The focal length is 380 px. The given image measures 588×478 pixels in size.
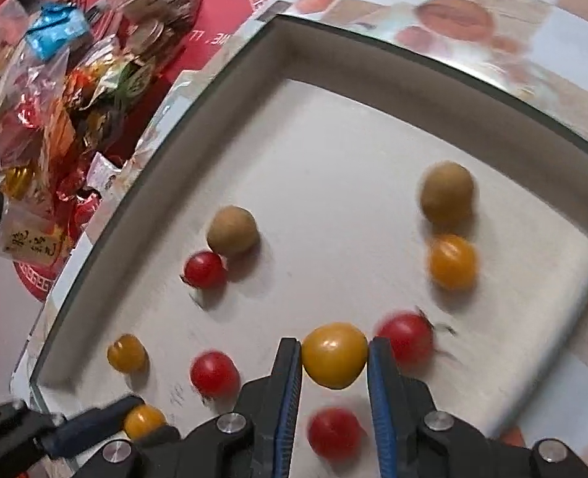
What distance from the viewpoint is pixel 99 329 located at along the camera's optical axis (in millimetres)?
224

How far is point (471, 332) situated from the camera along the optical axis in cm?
14.2

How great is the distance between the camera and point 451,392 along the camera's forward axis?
13.8 cm

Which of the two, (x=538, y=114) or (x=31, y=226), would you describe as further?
(x=31, y=226)

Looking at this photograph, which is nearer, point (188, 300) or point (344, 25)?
point (188, 300)

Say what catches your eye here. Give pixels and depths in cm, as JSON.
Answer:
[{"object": "yellow fruit", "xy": [334, 354], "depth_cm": 11.0}]

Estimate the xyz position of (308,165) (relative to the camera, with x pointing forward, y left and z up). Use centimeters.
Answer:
(19.5, -0.7, 3.8)

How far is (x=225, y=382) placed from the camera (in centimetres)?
16.2

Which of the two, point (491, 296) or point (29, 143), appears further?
point (29, 143)

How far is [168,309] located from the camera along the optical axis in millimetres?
203

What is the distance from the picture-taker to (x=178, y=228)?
0.713ft

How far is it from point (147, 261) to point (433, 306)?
0.540ft

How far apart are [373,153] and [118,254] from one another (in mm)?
158

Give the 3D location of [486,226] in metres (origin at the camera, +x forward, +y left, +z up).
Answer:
(0.152, -0.084, 0.006)

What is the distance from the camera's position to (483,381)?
13.4cm

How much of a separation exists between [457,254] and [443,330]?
3.5 cm

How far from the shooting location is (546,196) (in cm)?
14.4

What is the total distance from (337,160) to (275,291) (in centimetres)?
7.2
